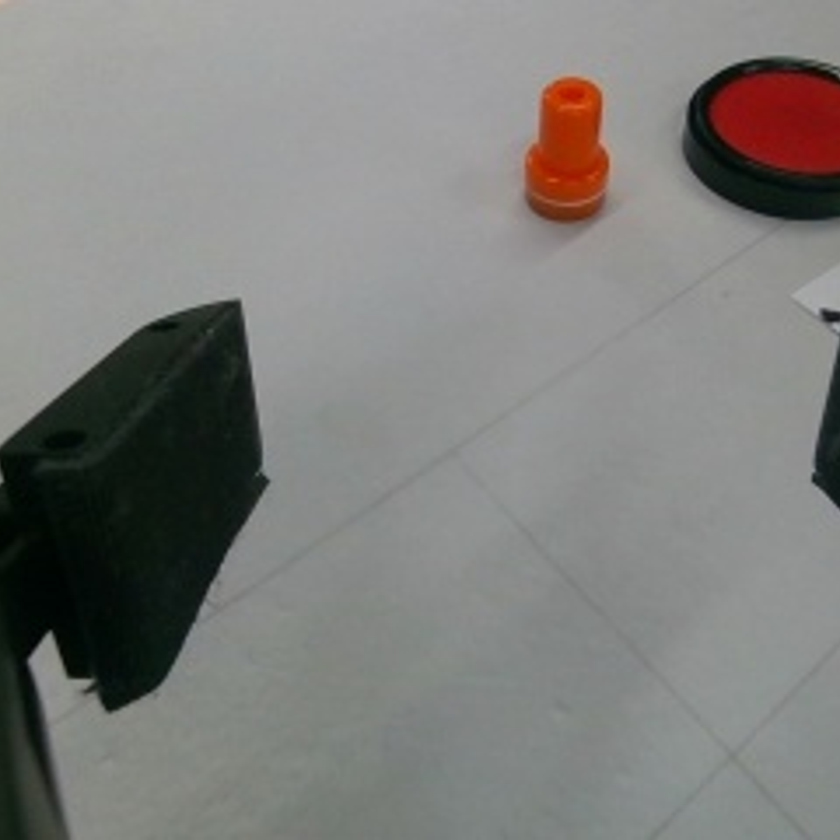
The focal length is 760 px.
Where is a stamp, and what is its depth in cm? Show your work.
Position in the image: (568, 152)
Opposite edges: (567, 78), (567, 218)
Size in the image = 218 − 78 = 140 px
Real size ≈ 3.9 cm
Depth = focal length × real size ÷ size in the image = 760 × 3.9 ÷ 140 = 21.2 cm
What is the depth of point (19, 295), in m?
0.221
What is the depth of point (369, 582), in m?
0.171
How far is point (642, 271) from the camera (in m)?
0.224
